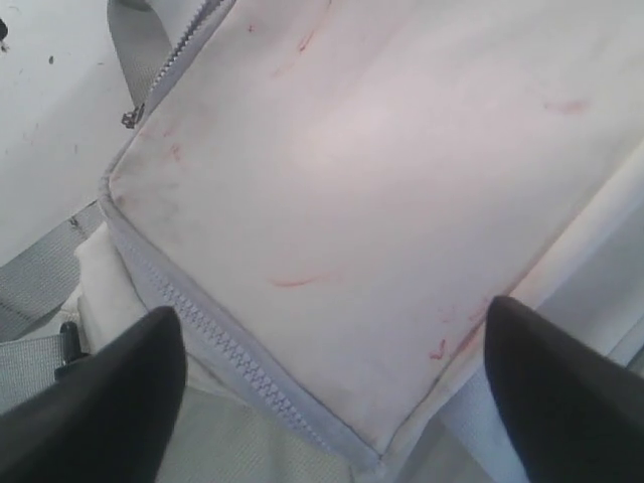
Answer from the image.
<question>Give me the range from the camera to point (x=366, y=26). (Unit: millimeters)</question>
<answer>217 millimeters</answer>
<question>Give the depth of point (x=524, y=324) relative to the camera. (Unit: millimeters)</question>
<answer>99 millimeters</answer>
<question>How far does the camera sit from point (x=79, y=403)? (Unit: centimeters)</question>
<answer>7.9 centimeters</answer>
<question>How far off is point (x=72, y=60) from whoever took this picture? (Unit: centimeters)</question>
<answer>34.1 centimeters</answer>
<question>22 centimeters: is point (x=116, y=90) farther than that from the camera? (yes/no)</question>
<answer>yes</answer>
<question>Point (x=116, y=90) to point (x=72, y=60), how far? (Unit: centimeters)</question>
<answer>3.9 centimeters</answer>
